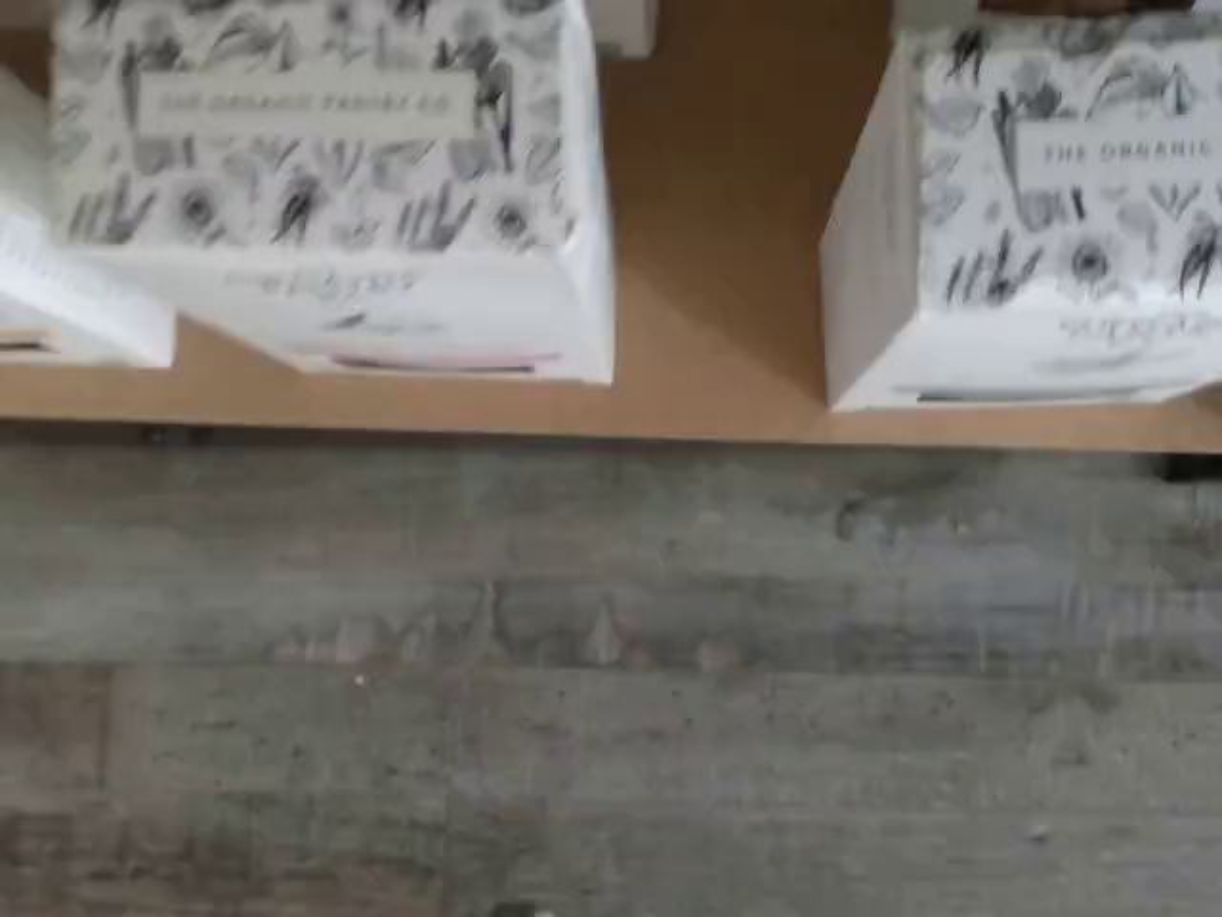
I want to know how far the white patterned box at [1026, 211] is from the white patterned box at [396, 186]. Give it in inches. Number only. 5.4
